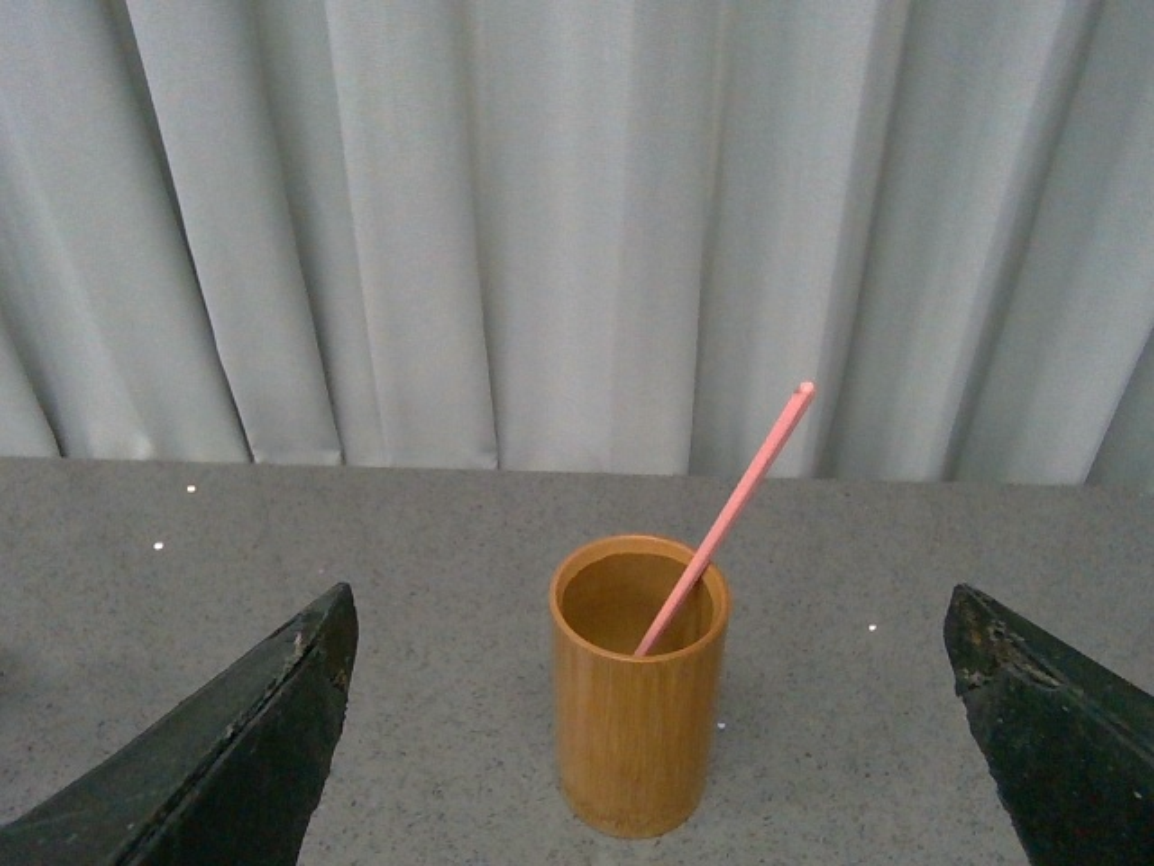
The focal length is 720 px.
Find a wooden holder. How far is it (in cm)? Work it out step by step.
Position in the image: (635, 717)
Edges: (554, 686), (716, 686)
Span in the image = 716 - 554 = 162 px
Physical span ≈ 7.1 cm
Depth = focal length · physical span / span in the image = 720 · 7.1 / 162 = 31.6 cm
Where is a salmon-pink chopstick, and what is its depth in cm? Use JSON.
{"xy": [803, 396], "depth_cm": 30.8}
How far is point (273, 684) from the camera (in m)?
0.077
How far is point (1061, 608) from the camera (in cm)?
48.7
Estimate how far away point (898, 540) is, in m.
0.551
